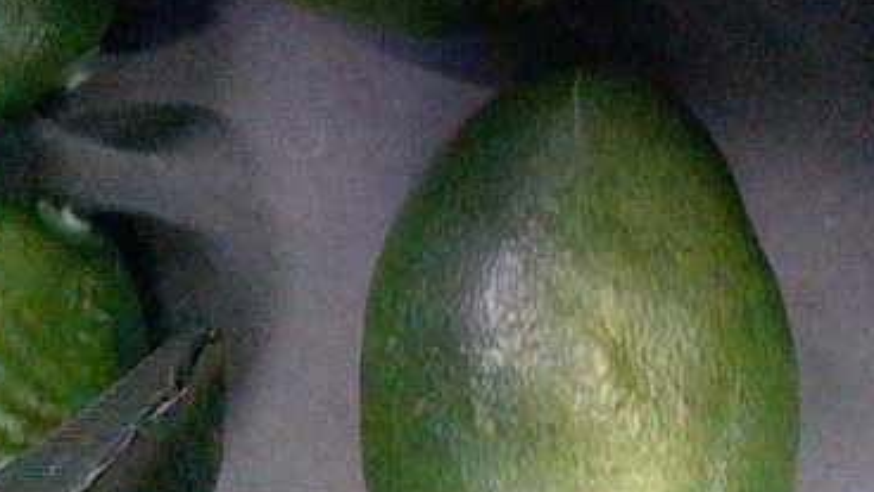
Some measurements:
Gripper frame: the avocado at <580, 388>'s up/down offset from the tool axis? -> 5 millimetres down
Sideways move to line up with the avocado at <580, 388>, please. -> 3 millimetres left
